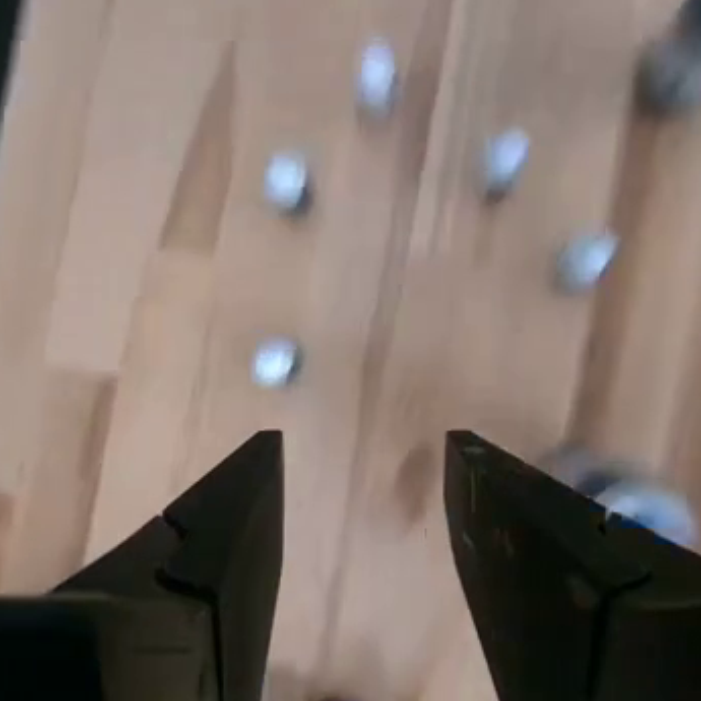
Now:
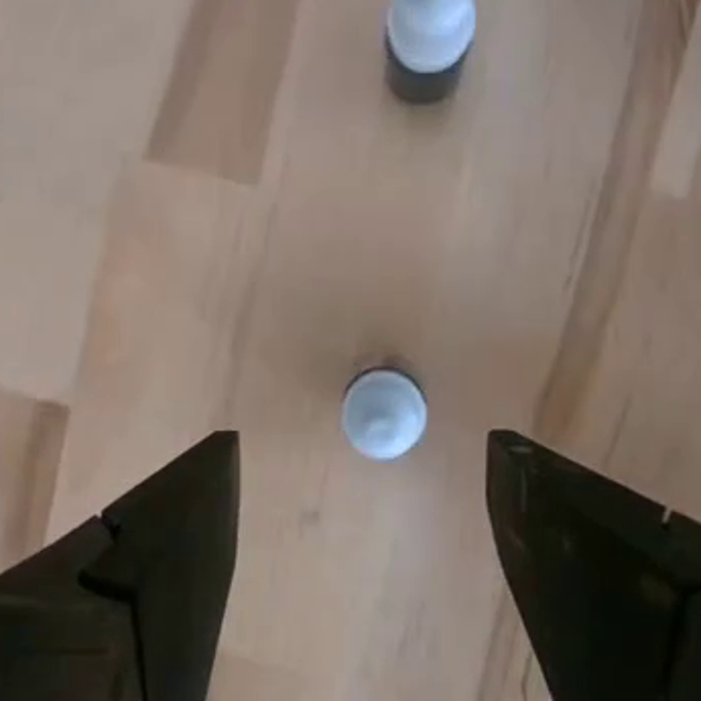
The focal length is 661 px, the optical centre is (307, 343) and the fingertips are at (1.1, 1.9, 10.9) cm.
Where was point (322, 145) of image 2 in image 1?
[246, 237]
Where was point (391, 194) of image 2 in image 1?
[282, 261]
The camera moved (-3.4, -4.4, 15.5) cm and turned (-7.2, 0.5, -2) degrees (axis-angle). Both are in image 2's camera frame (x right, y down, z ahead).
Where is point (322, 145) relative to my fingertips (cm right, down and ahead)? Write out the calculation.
Same point in image 1: (246, 237)
Lens distortion: small
With the camera's turn undone = (246, 237) rotated by (7.2, -0.5, 2) degrees = (244, 147)
Shift in x = 244 - 322 = -78 px
Pixels from centre = 244 - 307 = -63 px
Depth = (focal length × move right - pixels from centre × move ahead) / shift = (661 × (-3.4) - (-63) × 15.5) / (-78) = (-2247.4 - (-976.5)) / (-78) = -1270.9 / (-78) = 16.3 cm
Right of the camera = (x - centre x) × depth / focal length = (322 - 307) × 16.3 / 661 = 0.4 cm
Down from the camera = (y - centre y) × depth / focal length = (145 - 343) × 16.3 / 661 = -4.9 cm
Offset = (right, down, depth) - fingertips = (0.4, -4.9, 16.3) - (1.1, 1.9, 10.9) = (-0.7, -6.8, 5.4) cm
If I closed now, would that point be between the fingertips? no
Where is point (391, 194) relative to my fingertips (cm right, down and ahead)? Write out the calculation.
Same point in image 1: (282, 261)
Lens distortion: small
With the camera's turn undone = (282, 261) rotated by (7.2, -0.5, 2) degrees = (280, 174)
Shift in x = 280 - 391 = -111 px
Pixels from centre = 280 - 307 = -27 px
Depth = (focal length × move right - pixels from centre × move ahead) / shift = (661 × (-3.4) - (-27) × 15.5) / (-111) = (-2247.4 - (-418.5)) / (-111) = -1828.9 / (-111) = 16.5 cm
Right of the camera = (x - centre x) × depth / focal length = (391 - 307) × 16.5 / 661 = 2.1 cm
Down from the camera = (y - centre y) × depth / focal length = (194 - 343) × 16.5 / 661 = -3.7 cm
Offset = (right, down, depth) - fingertips = (2.1, -3.7, 16.5) - (1.1, 1.9, 10.9) = (1.0, -5.6, 5.6) cm
If I closed now, would that point be between the fingertips? no
